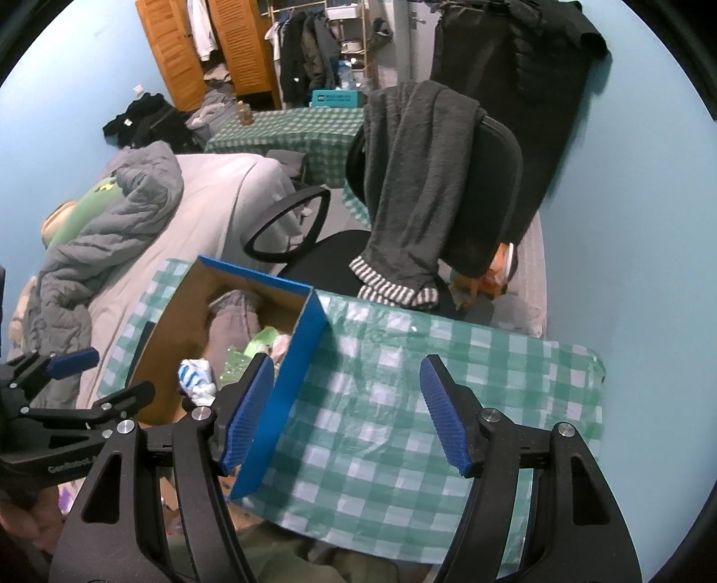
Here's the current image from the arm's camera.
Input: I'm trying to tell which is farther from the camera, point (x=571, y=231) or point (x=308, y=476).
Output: point (x=571, y=231)
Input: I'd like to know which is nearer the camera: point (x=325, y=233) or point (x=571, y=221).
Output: point (x=571, y=221)
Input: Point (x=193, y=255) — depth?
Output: 949 millimetres
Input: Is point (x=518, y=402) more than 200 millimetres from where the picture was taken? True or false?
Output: true
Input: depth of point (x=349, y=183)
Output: 731 millimetres
